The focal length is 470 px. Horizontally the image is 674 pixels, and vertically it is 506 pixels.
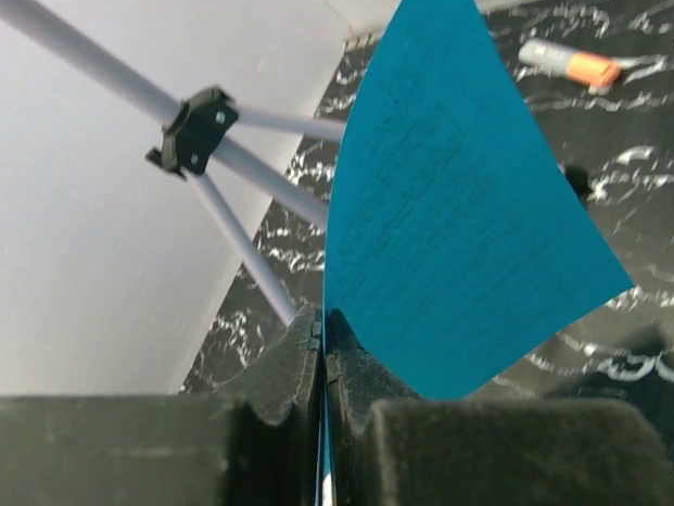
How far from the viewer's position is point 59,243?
2.003 ft

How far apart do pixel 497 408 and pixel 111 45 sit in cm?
72.4

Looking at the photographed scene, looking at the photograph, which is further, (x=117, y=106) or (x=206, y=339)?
(x=206, y=339)

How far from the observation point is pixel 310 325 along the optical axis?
12.0 centimetres

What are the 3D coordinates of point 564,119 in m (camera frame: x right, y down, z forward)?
(0.219, -0.128, 0.453)

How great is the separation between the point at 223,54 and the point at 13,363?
20.55 inches

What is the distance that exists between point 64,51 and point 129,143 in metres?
0.417

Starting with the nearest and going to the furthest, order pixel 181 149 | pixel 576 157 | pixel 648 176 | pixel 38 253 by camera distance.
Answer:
pixel 181 149 < pixel 648 176 < pixel 576 157 < pixel 38 253

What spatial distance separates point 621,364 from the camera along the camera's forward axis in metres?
0.333

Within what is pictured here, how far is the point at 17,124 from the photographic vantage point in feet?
1.861

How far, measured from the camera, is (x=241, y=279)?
725 millimetres

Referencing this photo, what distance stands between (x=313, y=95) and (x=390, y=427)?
83.0 centimetres

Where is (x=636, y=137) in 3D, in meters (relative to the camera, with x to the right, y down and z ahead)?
(0.253, -0.098, 0.398)

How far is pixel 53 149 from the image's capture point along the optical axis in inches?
23.37

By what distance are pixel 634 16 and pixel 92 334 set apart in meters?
0.741

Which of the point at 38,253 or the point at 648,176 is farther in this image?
the point at 38,253

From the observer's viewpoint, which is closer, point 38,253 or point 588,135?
point 588,135

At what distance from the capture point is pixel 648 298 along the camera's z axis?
33.9 centimetres

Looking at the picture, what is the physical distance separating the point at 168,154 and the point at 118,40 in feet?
1.436

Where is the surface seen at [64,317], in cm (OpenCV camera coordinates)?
(-37.0, 8.8, 62.6)

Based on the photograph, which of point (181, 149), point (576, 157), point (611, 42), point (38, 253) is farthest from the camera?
point (38, 253)

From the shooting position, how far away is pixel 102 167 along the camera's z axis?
0.630 metres

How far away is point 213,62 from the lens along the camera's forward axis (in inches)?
27.71
